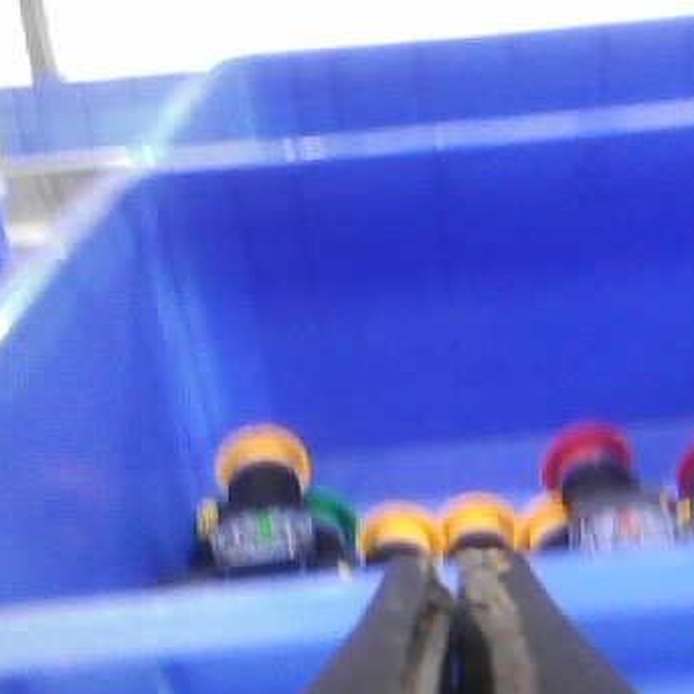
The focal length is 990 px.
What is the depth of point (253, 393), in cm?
48.8
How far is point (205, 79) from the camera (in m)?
0.638
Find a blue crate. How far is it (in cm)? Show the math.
Location: (365, 88)
Edge pixels: (559, 31), (566, 107)
Span in the image = sqrt((566 - 559)^2 + (107 - 31)^2) = 76 px
Real span ≈ 5.5 cm
Depth = focal length * real span / span in the image = 990 * 5.5 / 76 = 71.6 cm
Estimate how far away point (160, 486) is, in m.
0.417
